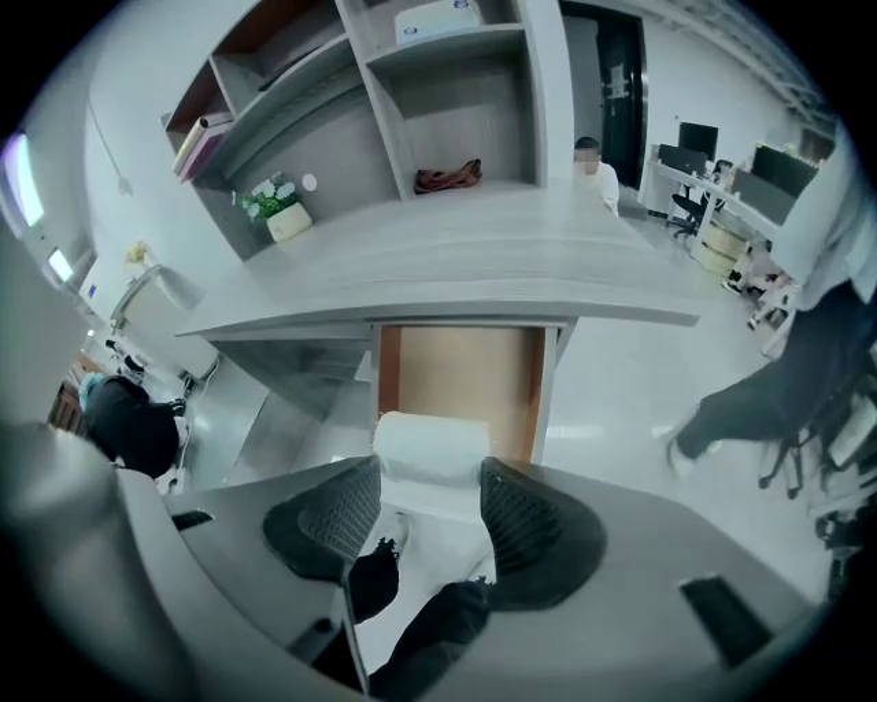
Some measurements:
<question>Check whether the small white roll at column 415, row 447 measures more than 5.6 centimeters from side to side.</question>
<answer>No.</answer>
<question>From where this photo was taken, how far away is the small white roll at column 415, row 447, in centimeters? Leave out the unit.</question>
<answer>8.1</answer>
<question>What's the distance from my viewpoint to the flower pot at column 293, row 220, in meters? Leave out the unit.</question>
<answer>0.425</answer>
